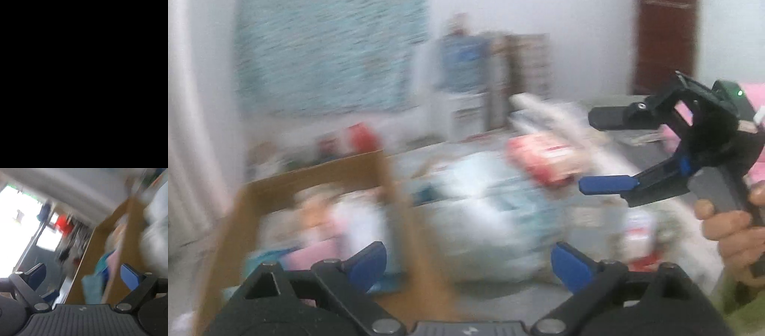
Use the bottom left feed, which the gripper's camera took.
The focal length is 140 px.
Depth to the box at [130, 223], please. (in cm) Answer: Roughly 35.2cm from the viewpoint.
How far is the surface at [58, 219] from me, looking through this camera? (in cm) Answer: Maybe 230.2cm.
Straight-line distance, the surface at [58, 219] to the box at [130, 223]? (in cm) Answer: The distance is about 208.2cm.
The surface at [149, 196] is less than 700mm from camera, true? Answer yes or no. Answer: yes
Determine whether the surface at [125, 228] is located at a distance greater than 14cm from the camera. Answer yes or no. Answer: yes
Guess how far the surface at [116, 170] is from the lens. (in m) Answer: I'd say 1.746m.
